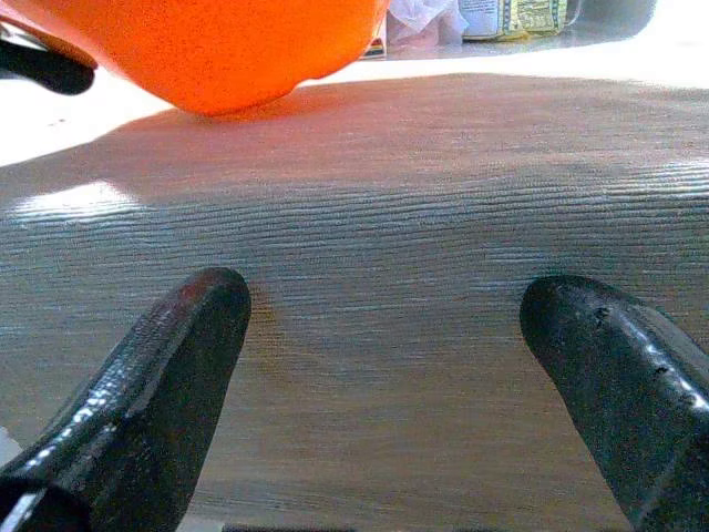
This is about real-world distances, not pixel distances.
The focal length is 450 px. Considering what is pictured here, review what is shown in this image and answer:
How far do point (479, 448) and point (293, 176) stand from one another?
0.325 feet

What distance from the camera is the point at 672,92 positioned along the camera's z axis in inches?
6.05

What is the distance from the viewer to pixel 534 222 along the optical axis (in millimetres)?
93

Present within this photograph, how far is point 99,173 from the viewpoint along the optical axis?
0.420ft

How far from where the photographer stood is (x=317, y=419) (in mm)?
137

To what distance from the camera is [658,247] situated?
9.2cm

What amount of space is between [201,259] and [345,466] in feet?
0.300

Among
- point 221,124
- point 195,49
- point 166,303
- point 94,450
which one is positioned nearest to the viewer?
point 94,450

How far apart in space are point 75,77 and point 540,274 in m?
0.202

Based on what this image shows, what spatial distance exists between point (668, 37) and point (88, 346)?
38.0cm

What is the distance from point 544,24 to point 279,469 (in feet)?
1.344

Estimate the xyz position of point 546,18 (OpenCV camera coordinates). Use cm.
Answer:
(16.8, -21.1, 38.7)

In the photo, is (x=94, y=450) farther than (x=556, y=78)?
No

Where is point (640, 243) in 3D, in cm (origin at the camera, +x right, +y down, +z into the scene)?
(6.0, -0.4, 9.2)

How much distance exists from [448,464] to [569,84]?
15.5 cm

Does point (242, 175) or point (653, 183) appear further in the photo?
point (242, 175)

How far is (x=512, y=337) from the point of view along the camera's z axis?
4.30 inches

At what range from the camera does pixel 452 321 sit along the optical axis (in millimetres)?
108

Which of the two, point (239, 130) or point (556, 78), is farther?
point (556, 78)

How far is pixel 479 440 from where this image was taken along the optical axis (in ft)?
0.444

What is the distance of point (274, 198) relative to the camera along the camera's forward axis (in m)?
0.101

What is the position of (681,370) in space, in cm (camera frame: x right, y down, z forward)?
(4.5, 1.5, 6.1)

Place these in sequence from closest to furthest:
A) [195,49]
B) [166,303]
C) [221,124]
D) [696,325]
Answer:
[166,303]
[696,325]
[195,49]
[221,124]
